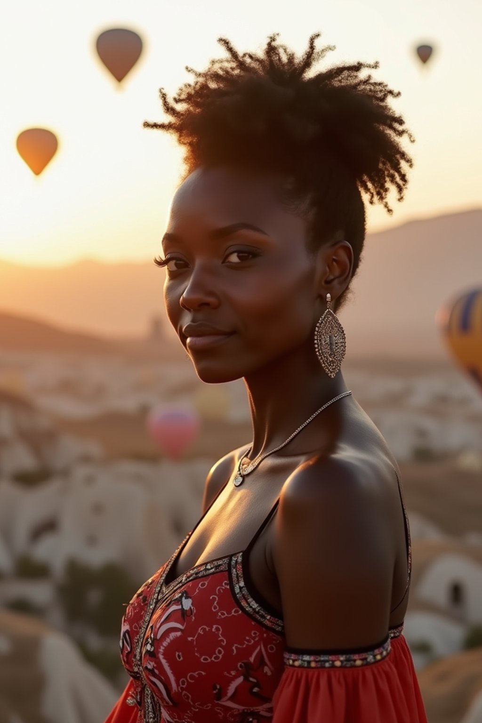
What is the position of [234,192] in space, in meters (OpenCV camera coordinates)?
(-0.01, -0.36, 2.19)

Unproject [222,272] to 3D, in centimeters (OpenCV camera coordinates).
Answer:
(-4, -19, 215)

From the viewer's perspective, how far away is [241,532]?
7.21 feet

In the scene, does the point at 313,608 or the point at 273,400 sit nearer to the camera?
the point at 313,608

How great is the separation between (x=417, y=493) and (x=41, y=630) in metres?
33.2

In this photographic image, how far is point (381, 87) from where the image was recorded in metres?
2.36

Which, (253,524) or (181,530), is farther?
(181,530)

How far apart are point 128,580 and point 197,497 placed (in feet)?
22.2

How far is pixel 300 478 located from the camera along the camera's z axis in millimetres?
1929

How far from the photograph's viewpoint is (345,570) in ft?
6.06

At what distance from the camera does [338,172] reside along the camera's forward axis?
2.26 metres

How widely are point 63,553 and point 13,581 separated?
2373 mm

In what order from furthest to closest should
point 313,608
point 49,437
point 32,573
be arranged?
point 49,437
point 32,573
point 313,608

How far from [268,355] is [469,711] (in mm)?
21167

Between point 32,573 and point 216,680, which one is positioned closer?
point 216,680

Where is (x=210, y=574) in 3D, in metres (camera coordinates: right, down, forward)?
(-0.06, 0.45, 2.14)

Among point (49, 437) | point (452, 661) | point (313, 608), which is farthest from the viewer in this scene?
point (49, 437)

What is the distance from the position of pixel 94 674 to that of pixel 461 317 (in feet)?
47.1

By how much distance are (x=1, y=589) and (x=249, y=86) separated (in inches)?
1581

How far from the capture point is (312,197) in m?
2.20

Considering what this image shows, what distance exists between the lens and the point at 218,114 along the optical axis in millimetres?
2260

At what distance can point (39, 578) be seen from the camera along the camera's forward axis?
42.1m

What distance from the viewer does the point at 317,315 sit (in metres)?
2.23
